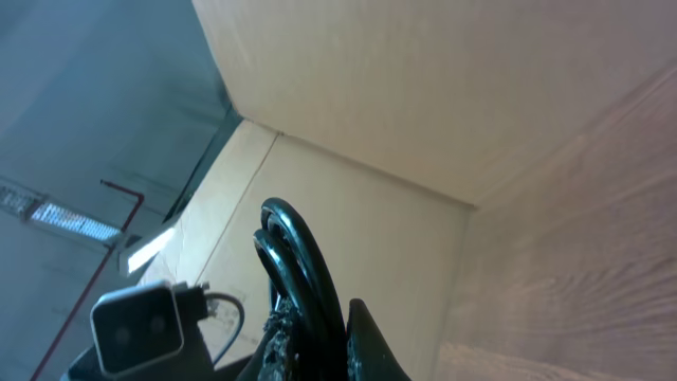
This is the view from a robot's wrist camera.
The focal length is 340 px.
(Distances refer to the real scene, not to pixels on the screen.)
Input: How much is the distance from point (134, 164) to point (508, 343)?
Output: Close to 4306 mm.
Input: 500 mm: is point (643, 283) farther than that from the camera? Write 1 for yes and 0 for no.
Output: 0
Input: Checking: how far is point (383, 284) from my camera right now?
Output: About 976 mm.
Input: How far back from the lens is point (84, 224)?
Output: 3650 mm from the camera.
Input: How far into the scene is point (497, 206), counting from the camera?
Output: Around 834 mm.
